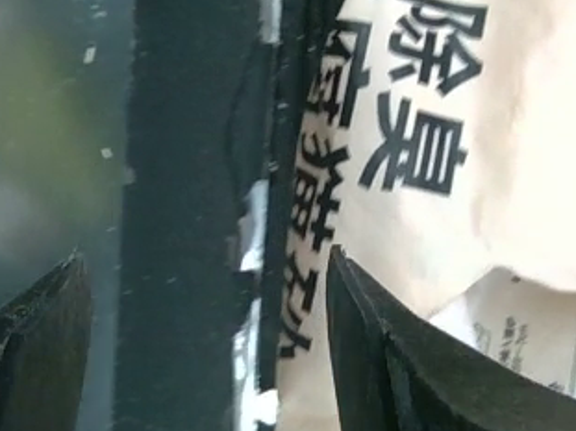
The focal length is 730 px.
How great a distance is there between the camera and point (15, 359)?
0.319ft

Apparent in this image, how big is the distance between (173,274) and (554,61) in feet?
0.631

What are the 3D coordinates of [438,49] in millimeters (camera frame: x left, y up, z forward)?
(-36, 40, 177)

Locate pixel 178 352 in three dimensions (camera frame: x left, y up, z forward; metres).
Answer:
(0.048, -0.060, 0.319)

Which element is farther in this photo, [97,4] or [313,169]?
[97,4]

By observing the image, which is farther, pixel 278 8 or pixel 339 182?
pixel 278 8

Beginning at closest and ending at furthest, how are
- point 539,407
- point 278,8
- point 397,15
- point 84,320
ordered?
point 539,407, point 84,320, point 397,15, point 278,8

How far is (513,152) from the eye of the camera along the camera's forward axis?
0.177m

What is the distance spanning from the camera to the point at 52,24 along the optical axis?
31.2 cm

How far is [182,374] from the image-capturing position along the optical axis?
32.0 cm

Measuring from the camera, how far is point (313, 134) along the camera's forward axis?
0.189 m

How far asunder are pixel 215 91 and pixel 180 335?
10.7 centimetres

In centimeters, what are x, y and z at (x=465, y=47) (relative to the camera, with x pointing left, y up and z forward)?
(-4.3, 4.1, 17.7)

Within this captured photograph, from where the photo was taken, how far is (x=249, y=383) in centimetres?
31.8

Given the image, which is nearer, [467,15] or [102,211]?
[467,15]

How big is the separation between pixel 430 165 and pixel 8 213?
215 millimetres

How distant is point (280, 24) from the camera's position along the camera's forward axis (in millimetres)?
304

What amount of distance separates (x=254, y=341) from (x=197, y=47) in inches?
5.07

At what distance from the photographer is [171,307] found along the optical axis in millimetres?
318

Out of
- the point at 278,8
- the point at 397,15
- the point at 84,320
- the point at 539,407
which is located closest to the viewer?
the point at 539,407

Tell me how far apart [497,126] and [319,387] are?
0.257 ft

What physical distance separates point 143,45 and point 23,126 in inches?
2.60

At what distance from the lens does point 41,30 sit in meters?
0.312
